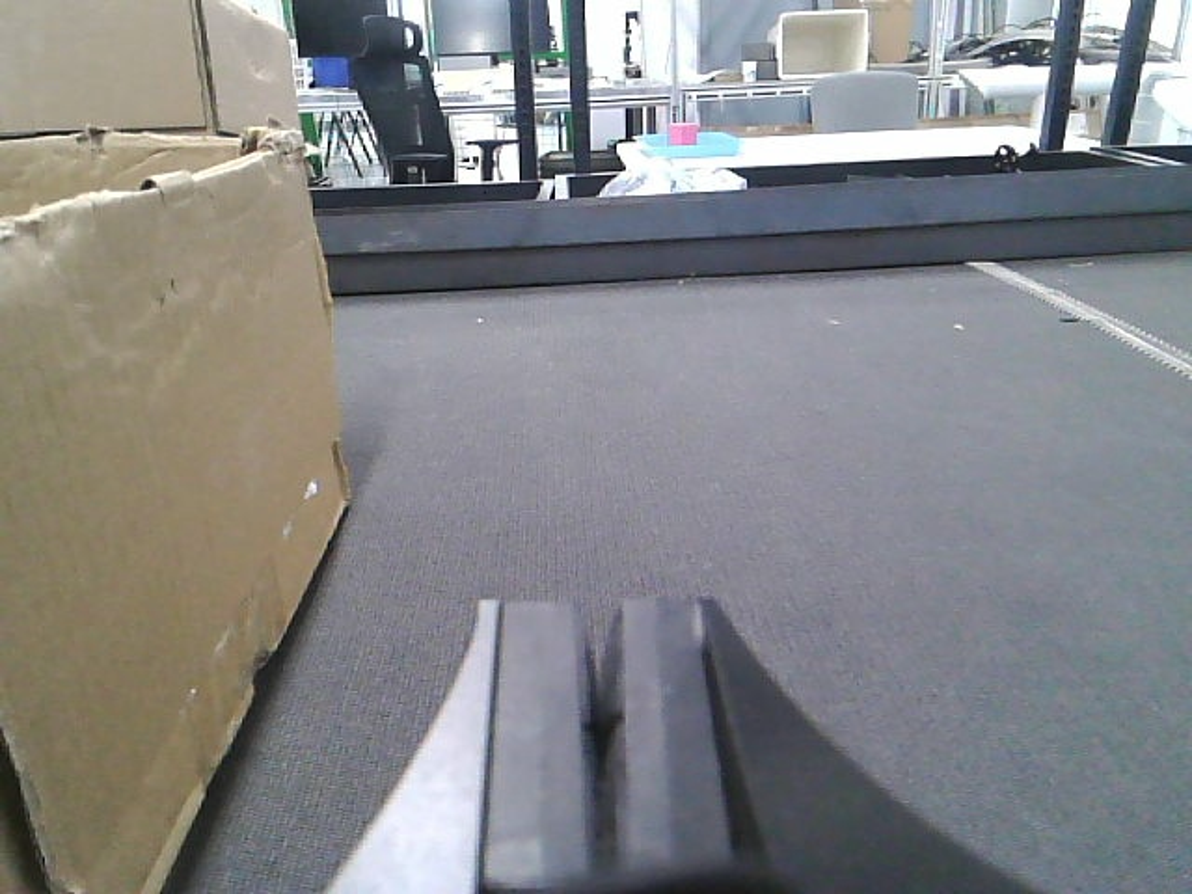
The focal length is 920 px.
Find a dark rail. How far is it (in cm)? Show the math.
Location: (745, 215)
Endpoints: (754, 190), (758, 272)
Apparent span = sqrt((758 - 754)^2 + (272 - 190)^2) = 82 px
Actual span: about 8.4 cm
Distance = focal length * actual span / apparent span = 920 * 8.4 / 82 = 94.2 cm
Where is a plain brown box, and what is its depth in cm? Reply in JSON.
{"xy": [149, 485], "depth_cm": 27.6}
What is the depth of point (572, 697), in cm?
9.0
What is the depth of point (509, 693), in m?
0.091
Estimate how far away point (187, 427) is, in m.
0.301
